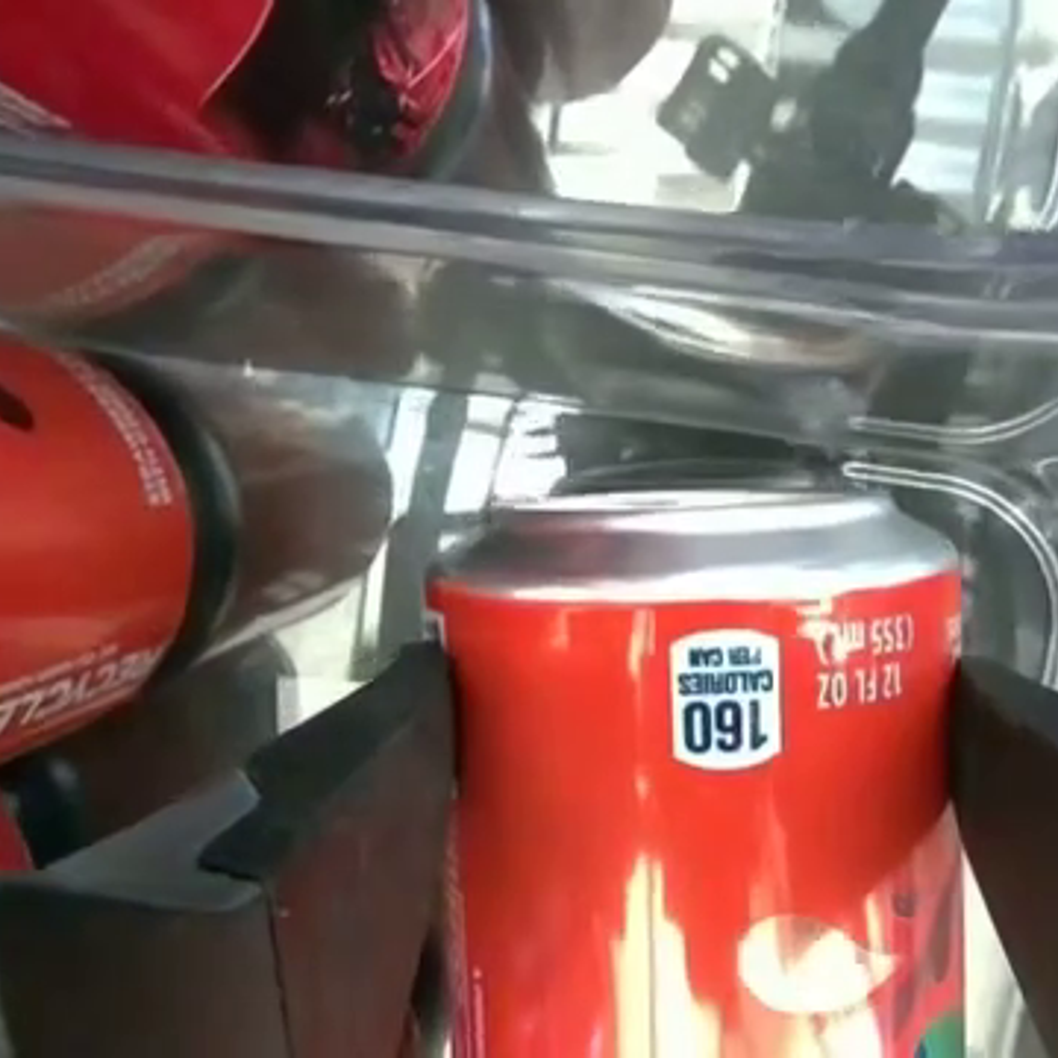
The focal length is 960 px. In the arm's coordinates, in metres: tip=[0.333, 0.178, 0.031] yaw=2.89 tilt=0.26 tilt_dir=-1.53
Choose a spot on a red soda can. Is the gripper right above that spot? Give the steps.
Red soda can: at (703, 906)
Spot straight below the gripper: (705, 704)
Offset right in the image ≈ -0.001 m
Offset up in the image ≈ -0.013 m
Image right, in the arm's axes = (cos(yaw), sin(yaw)) = (cos(2.89), sin(2.89)) = (-0.969, 0.249)
Image up, in the arm's axes = (-sin(yaw), cos(yaw)) = (-0.249, -0.969)
Move = offset right * image right + offset up * image up = -0.001 * (-0.969, 0.249) + (-0.013) * (-0.249, -0.969) = (0.004, 0.012) m
Goal = tip + move = (0.333, 0.178) + (0.004, 0.012) = (0.337, 0.190) m
Length of the move = sqrt(0.004^2 + 0.012^2) = 0.013 m
Lined up (within 0.02 m)? 0.013 < 0.02, so yes
